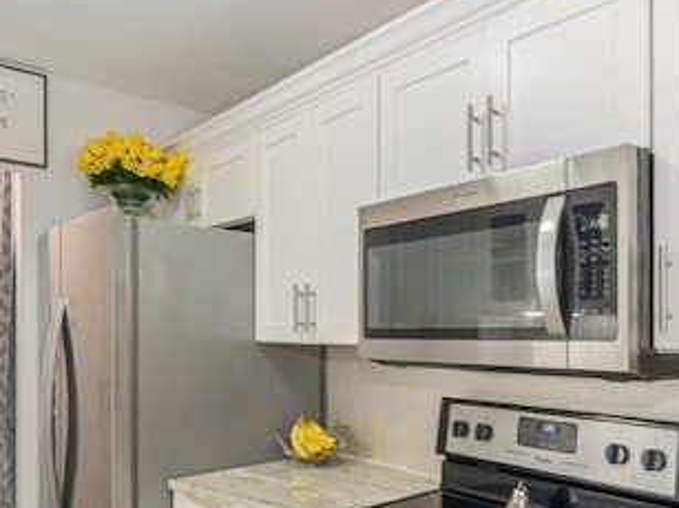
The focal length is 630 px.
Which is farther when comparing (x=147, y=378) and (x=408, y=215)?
(x=147, y=378)

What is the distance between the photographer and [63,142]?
2.91 meters

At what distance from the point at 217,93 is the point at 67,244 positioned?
105 centimetres

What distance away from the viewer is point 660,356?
121 centimetres

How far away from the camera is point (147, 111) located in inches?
124

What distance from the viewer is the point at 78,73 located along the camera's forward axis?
2.90 m

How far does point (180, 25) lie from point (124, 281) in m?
0.96

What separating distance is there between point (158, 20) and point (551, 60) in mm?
1513

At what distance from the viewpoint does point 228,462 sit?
2189mm

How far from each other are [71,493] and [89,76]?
1.73 meters

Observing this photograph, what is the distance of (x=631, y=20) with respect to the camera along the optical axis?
1249 mm

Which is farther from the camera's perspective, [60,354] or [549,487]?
[60,354]

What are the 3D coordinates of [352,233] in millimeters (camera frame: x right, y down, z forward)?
(50, -54, 1914)

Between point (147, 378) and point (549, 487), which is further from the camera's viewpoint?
point (147, 378)

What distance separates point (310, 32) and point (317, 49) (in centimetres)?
16

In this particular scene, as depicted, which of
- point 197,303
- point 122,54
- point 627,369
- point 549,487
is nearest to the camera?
point 627,369

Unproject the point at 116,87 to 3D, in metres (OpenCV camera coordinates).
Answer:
(-0.97, -0.72, 3.02)

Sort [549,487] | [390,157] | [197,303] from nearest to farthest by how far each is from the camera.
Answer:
[549,487], [390,157], [197,303]

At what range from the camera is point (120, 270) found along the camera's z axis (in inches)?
81.2

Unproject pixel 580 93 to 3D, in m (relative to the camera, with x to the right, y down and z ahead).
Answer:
(0.52, -0.34, 1.33)

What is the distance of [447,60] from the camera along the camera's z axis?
1.64 m

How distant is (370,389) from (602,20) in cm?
147

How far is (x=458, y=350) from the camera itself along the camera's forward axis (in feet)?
4.76
